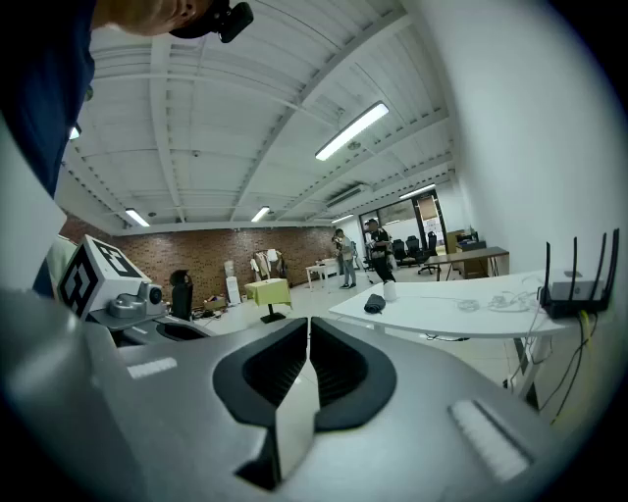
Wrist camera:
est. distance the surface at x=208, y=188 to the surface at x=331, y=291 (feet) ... 13.0
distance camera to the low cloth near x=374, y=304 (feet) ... 2.1
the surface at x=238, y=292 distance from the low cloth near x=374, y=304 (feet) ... 14.5
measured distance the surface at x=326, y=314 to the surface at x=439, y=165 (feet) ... 14.3
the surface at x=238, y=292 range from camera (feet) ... 13.6
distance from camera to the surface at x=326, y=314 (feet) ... 8.4
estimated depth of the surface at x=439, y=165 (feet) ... 9.0
